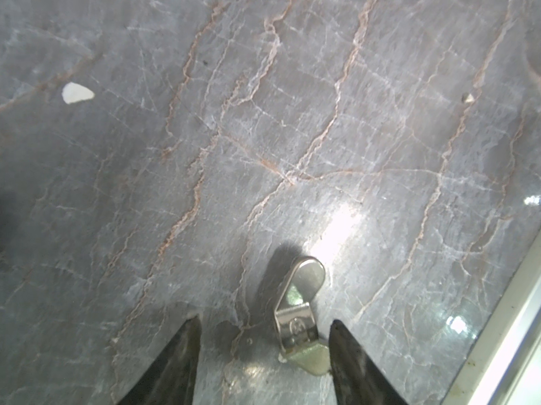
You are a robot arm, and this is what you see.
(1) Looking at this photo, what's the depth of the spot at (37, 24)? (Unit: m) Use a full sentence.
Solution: The estimated depth of the spot at (37, 24) from the camera is 0.094 m.
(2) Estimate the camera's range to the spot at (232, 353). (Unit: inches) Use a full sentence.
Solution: The range from the camera to the spot at (232, 353) is 4.2 in.
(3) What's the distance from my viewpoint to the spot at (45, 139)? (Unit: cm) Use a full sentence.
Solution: The camera sees the spot at (45, 139) at a depth of 9.5 cm.
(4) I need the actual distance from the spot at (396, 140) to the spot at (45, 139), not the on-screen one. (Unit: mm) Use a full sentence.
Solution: A straight line from the spot at (396, 140) to the spot at (45, 139) would be 163 mm long.
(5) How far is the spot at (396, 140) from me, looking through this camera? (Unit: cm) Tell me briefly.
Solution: The spot at (396, 140) is at a depth of 11.8 cm.
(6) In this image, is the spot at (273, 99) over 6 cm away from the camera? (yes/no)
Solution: Yes.
